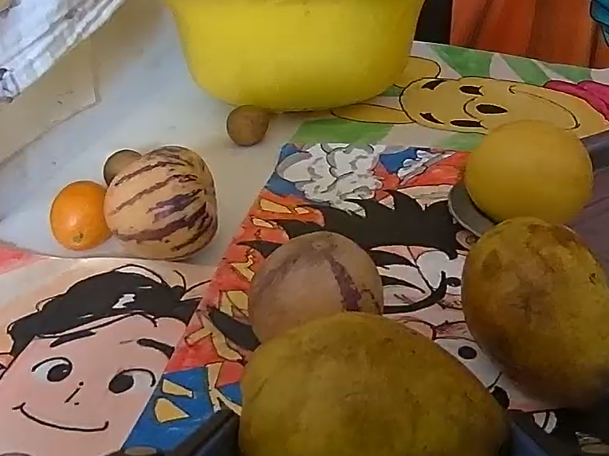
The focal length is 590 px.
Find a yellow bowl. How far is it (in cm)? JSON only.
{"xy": [307, 48], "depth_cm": 35.5}
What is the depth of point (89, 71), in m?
0.359
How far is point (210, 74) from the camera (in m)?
0.379
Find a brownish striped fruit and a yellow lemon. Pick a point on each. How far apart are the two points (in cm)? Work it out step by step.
Brownish striped fruit: pixel (161, 204), depth: about 23.2 cm
Yellow lemon: pixel (528, 167), depth: about 25.9 cm
Difference in the image plane: about 16.0 cm
Depth difference = 25.9 - 23.2 = 2.7 cm
Total distance = sqrt(difference in the image plane^2 + depth difference^2) = sqrt(16.0^2 + 2.7^2) = 16.2 cm
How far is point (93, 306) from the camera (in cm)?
23.1
